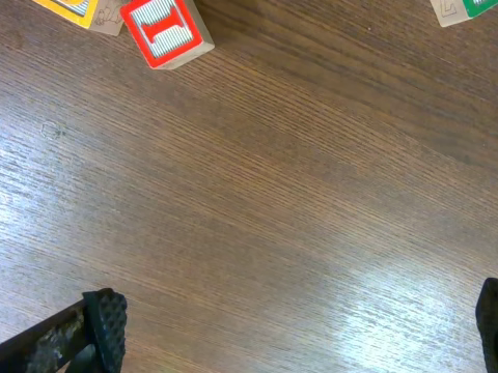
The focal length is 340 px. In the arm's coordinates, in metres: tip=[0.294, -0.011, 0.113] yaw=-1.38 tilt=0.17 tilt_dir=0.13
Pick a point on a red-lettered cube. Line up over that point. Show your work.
Red-lettered cube: at (164, 22)
Spot straight below the gripper: (288, 184)
Gap right in the image ≈ -0.058 m
Gap up in the image ≈ 0.089 m
Image right, in the arm's axes = (cos(yaw), sin(yaw)) = (cos(-1.38), sin(-1.38)) = (0.190, -0.982)
Image up, in the arm's axes = (-sin(yaw), cos(yaw)) = (0.982, 0.190)
Move = gap right × image right + gap up × image up = -0.058 × (0.190, -0.982) + 0.089 × (0.982, 0.190) = (0.076, 0.074) m
New position = tip + move = (0.294, -0.011) + (0.076, 0.074) = (0.370, 0.063) m
Distance to move = √(0.076² + 0.074²) = 0.106 m
Already lined up (within 0.02 m)? 0.106 ≥ 0.02, so no
